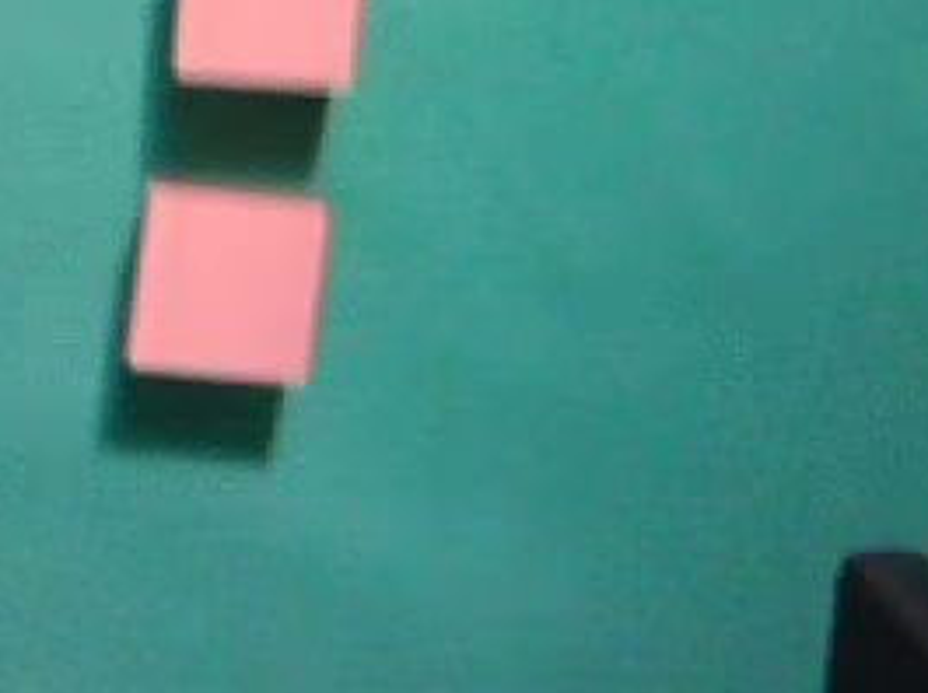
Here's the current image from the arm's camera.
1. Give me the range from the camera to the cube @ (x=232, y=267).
28.4 cm
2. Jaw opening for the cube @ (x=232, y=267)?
3.0 cm
